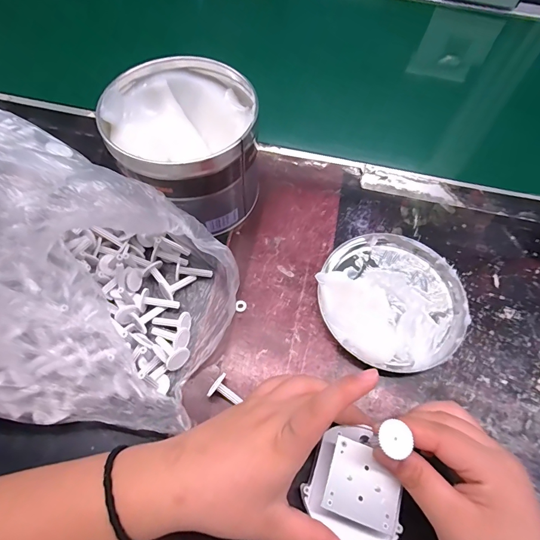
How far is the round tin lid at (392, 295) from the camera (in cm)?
30.9
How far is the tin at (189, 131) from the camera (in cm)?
32.9
